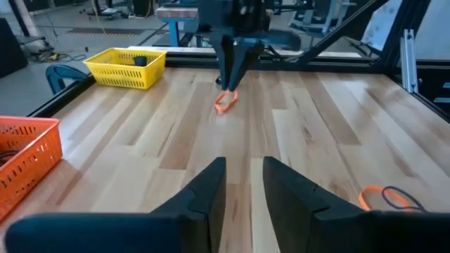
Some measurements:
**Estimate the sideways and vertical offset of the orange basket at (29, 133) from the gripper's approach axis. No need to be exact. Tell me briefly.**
It's 28 cm to the left and 6 cm down.

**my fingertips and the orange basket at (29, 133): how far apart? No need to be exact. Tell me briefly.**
Estimated at 35 cm.

